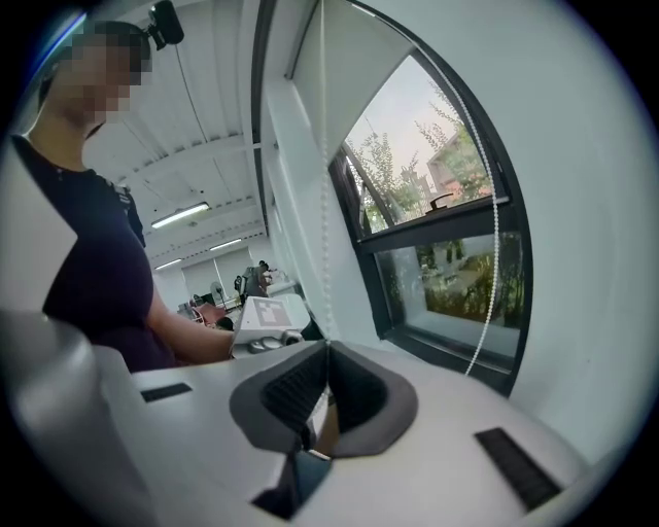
* **distance camera to the spot at x=379, y=272:** 37 inches
* **distance camera to the spot at x=423, y=308:** 38 inches
* **distance camera to the spot at x=376, y=290:** 37 inches
* **distance camera to the spot at x=389, y=216:** 35 inches
